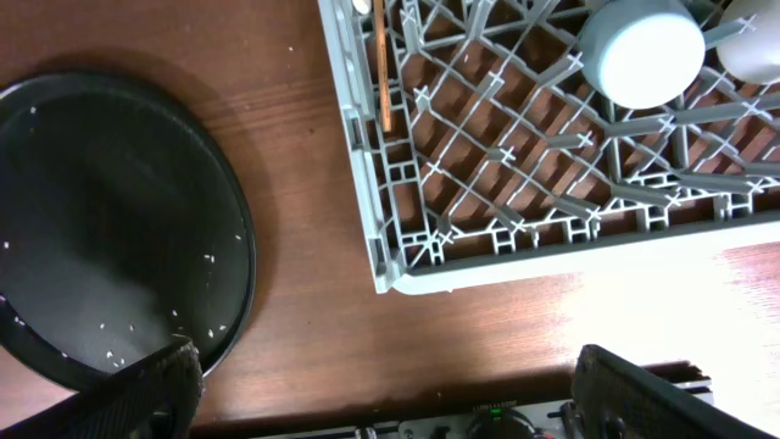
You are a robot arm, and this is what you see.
finger-to-chopstick near 380,66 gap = 0.30 m.
gripper approach distance the light-blue cup near 640,55 = 0.20 m.
Wrist-cam up/down from the gripper axis toward the light-blue cup near 640,55 = Up.
lateral move to align with the light-blue cup near 640,55 = Right by 0.16 m.
